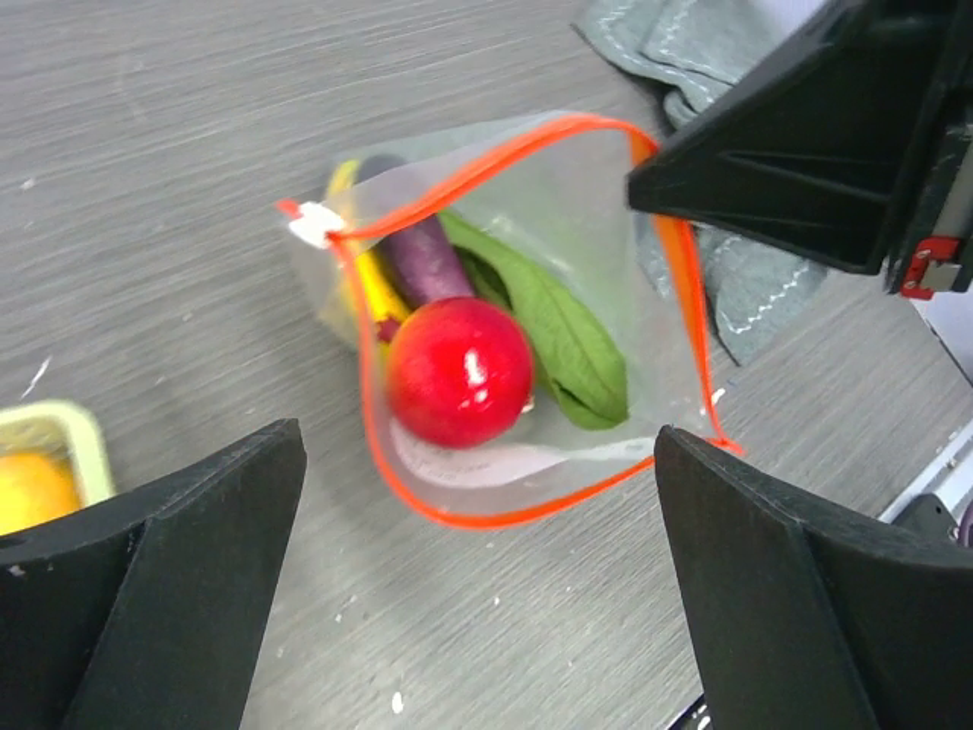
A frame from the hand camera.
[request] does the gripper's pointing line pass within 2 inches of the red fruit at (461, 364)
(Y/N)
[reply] N
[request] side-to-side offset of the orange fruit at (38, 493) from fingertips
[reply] left by 7.8 inches
